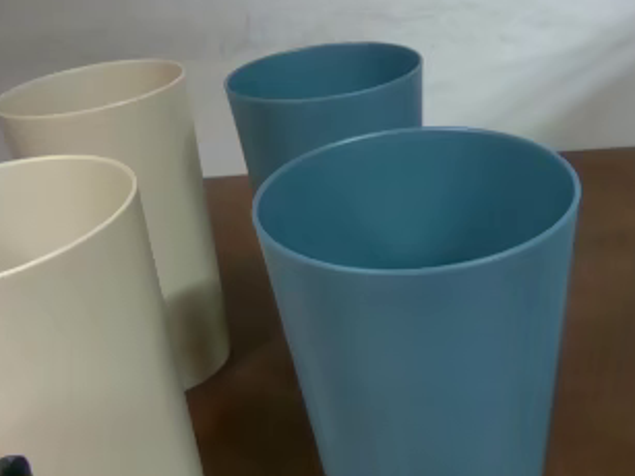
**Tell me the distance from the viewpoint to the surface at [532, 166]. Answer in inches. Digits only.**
8.1

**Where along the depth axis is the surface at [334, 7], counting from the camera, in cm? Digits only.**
56.9

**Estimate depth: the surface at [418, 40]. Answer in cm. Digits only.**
57.3

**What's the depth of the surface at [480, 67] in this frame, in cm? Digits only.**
57.7

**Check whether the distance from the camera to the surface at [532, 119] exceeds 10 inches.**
Yes

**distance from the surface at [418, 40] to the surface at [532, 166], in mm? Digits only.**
397

